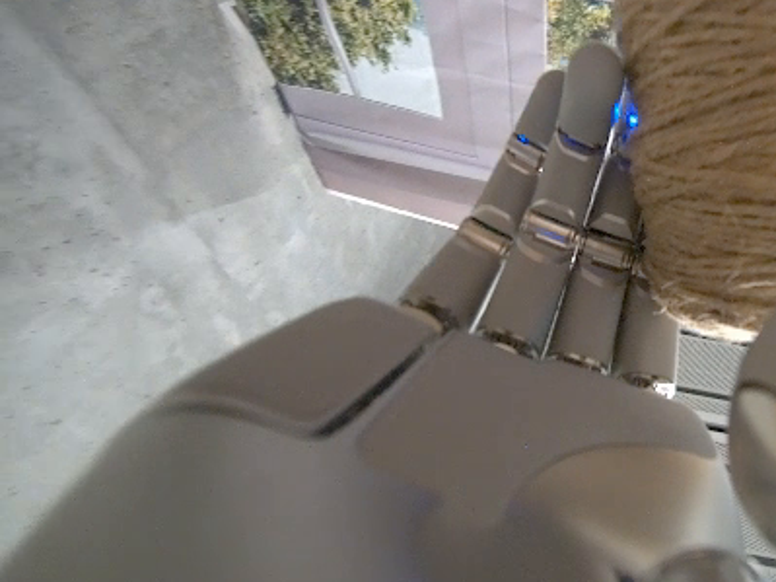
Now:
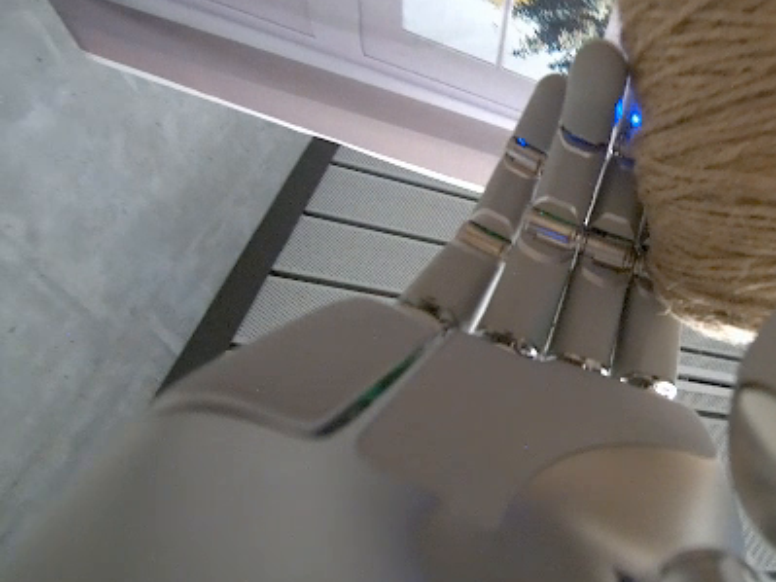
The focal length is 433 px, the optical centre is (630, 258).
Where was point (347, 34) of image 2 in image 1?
[501, 152]
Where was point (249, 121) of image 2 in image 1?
[421, 219]
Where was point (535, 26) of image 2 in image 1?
hidden
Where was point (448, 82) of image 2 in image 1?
hidden
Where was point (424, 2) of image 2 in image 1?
hidden
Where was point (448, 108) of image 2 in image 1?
hidden
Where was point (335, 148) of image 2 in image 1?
hidden
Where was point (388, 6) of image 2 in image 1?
hidden
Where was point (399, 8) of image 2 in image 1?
hidden
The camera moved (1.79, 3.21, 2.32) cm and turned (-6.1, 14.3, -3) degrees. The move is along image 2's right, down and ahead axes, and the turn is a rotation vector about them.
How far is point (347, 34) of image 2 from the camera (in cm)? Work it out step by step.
Match in image 1: (501, 152)
Lens distortion: small, but non-square pixels can throw off triangulation
Depth by eye ~ 54.3 cm
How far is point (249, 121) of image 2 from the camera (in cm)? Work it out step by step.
Match in image 1: (421, 219)
Lens distortion: small, but non-square pixels can throw off triangulation
Depth by eye ~ 107.1 cm
